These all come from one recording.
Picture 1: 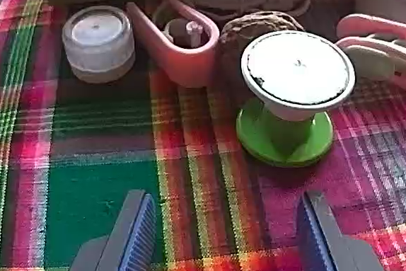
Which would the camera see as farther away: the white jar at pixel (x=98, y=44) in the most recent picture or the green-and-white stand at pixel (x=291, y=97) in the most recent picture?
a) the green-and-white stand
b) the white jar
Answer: b) the white jar
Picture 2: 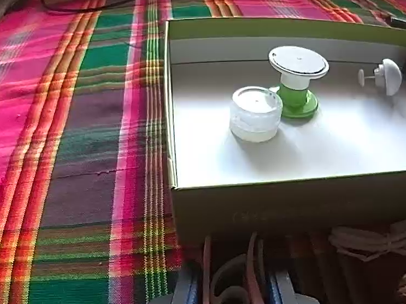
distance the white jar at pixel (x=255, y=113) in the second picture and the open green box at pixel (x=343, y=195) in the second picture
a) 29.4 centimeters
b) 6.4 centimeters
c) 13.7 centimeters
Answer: b) 6.4 centimeters
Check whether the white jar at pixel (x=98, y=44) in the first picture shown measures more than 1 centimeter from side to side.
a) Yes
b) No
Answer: a) Yes
